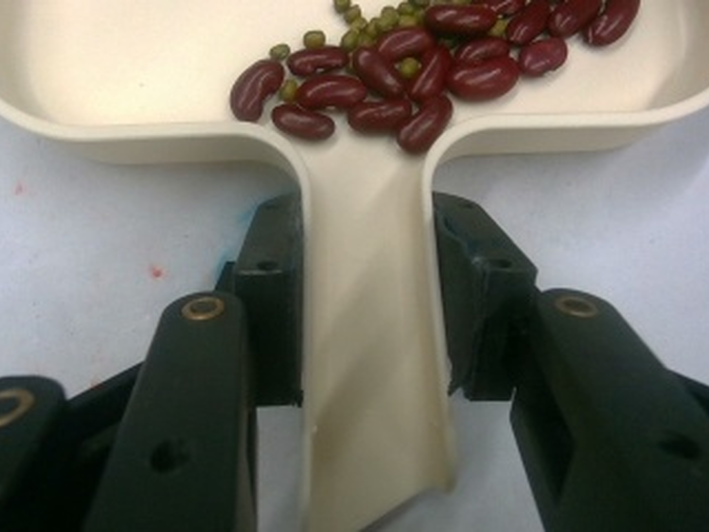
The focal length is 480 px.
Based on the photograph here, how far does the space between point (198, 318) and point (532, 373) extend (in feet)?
0.140

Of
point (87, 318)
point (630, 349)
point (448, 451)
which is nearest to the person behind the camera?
point (630, 349)

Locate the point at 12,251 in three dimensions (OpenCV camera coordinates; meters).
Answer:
(-0.083, -0.003, 0.113)

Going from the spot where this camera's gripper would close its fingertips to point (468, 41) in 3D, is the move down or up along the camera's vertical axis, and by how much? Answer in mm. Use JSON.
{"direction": "up", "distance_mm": 46}

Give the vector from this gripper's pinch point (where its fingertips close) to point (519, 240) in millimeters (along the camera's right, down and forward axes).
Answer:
(38, -1, 7)

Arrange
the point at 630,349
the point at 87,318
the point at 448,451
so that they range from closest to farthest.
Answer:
the point at 630,349
the point at 448,451
the point at 87,318

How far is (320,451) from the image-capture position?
9.3 centimetres

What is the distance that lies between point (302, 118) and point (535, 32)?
0.184ft

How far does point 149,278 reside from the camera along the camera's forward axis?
4.44 inches

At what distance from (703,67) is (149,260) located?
0.428ft

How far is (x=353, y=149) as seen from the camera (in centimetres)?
10.6

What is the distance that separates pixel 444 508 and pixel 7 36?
0.463 ft

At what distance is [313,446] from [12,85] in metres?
0.098

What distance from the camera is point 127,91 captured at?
109mm

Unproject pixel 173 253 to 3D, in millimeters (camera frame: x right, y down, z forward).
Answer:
(-43, -3, 114)

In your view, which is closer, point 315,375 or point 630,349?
point 630,349

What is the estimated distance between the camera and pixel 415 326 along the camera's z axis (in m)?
0.096

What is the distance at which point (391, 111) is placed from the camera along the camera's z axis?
10.3cm

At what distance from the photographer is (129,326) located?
11.0 cm

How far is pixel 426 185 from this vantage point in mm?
90

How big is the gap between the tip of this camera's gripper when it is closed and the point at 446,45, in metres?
0.050

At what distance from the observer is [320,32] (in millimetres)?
109

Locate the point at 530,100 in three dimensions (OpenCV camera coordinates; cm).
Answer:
(4.0, -3.7, 11.0)

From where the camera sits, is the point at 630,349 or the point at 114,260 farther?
the point at 114,260

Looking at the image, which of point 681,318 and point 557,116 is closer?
point 557,116

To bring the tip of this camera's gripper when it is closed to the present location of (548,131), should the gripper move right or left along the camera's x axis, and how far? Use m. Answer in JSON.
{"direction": "right", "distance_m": 0.035}

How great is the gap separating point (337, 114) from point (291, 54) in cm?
2.0
